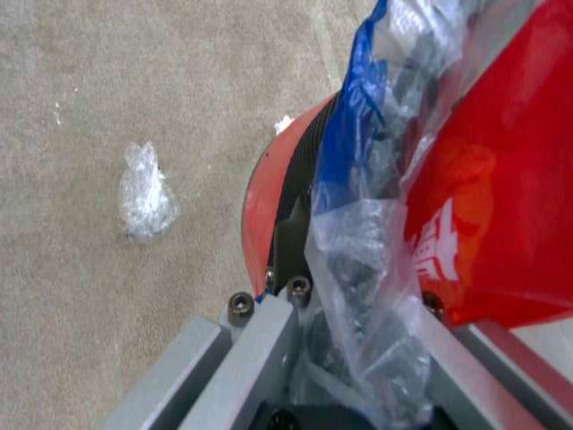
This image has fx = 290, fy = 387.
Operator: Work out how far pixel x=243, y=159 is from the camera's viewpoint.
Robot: roughly 22.7 in
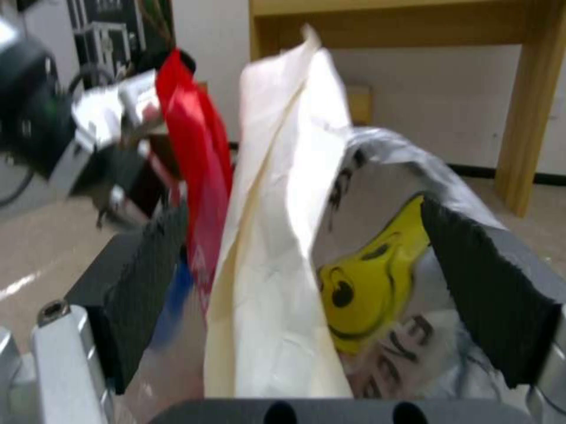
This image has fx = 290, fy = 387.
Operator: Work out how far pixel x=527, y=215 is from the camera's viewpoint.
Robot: roughly 53.6 in
